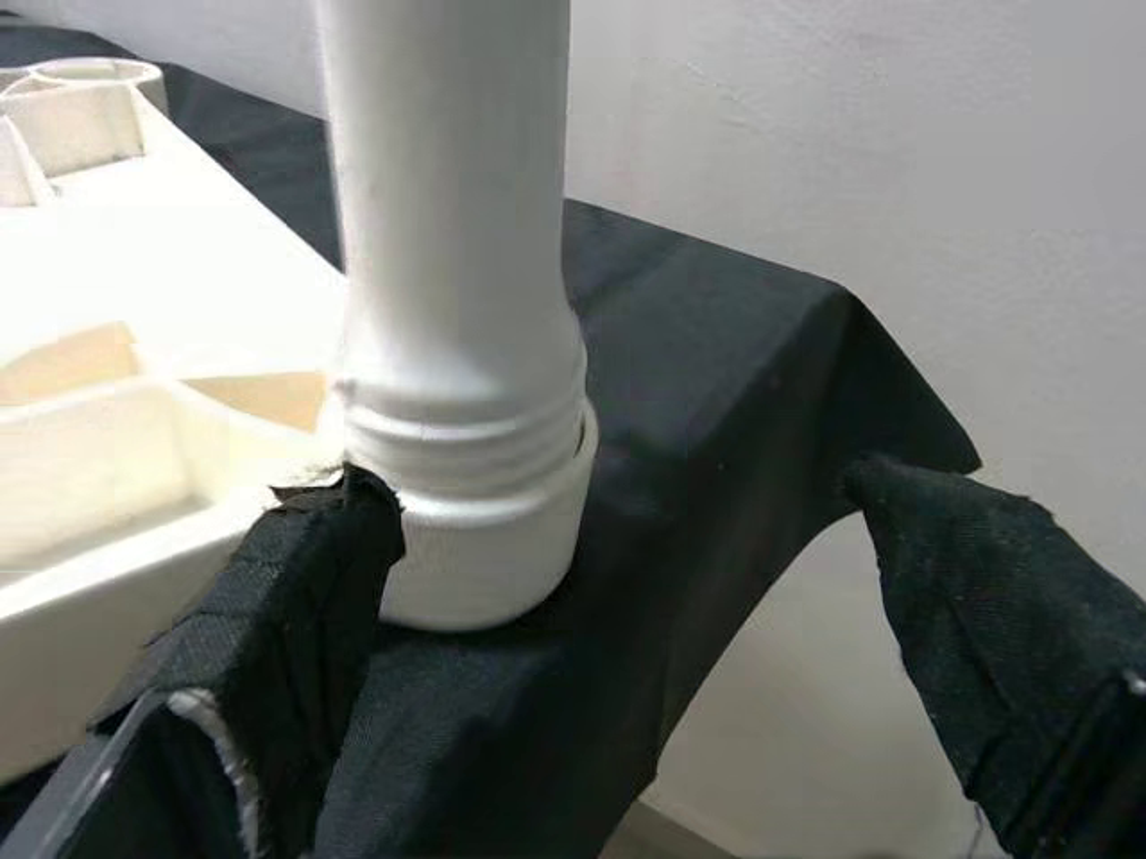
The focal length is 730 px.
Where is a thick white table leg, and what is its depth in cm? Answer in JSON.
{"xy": [459, 389], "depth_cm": 14.1}
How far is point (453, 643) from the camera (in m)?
0.168
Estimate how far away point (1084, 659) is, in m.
0.064
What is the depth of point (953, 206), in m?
0.383
